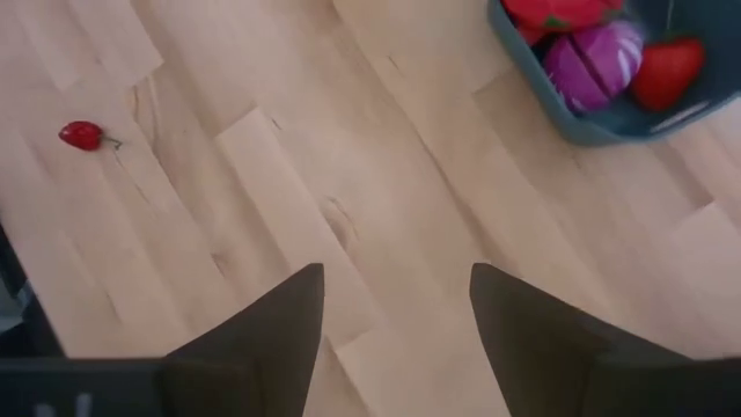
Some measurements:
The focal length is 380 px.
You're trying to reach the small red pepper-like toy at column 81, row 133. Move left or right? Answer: Left.
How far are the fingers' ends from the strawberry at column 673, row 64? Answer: 23.1 cm.
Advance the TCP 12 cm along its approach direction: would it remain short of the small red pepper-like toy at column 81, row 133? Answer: Yes.
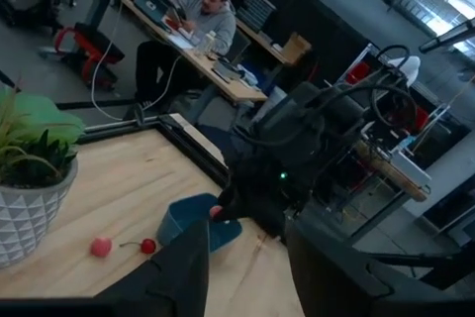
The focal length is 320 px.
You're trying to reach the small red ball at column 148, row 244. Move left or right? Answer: Left.
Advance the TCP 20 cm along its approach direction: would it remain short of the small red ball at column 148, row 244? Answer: Yes.
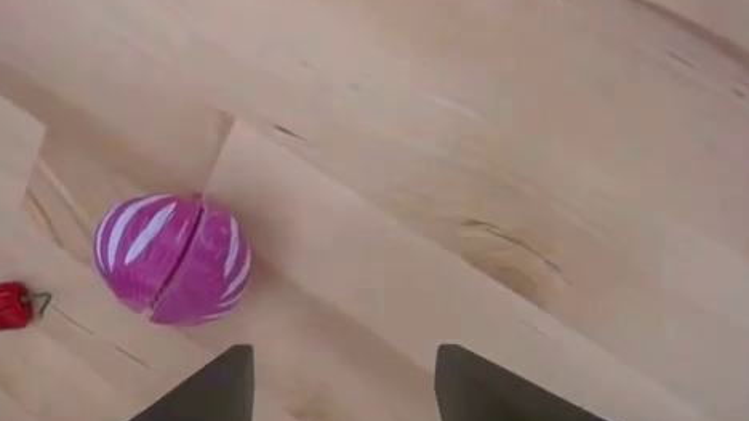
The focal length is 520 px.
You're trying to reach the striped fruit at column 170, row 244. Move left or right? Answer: Left.
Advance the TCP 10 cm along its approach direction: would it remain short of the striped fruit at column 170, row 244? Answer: No.
